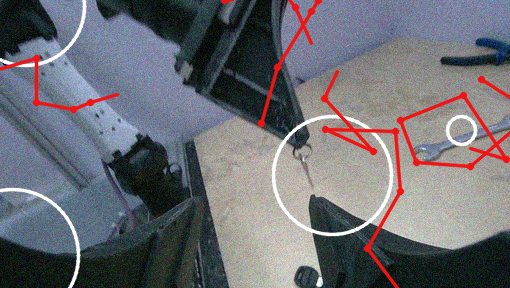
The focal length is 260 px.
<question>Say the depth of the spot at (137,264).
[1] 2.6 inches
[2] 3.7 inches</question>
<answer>[1]</answer>
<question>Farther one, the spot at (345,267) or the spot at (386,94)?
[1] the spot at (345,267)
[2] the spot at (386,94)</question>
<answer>[2]</answer>
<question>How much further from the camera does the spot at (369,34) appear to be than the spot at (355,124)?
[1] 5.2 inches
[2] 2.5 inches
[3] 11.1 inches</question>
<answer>[3]</answer>
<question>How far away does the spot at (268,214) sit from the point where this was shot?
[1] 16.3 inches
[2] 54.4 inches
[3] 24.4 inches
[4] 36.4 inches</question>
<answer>[1]</answer>
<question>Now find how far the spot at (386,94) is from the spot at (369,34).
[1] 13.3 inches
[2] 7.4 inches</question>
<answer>[1]</answer>
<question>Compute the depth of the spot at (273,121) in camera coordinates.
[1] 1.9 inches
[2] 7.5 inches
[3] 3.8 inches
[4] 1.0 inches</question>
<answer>[2]</answer>
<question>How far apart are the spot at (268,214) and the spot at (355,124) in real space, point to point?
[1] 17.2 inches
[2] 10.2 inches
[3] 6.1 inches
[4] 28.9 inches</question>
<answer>[2]</answer>
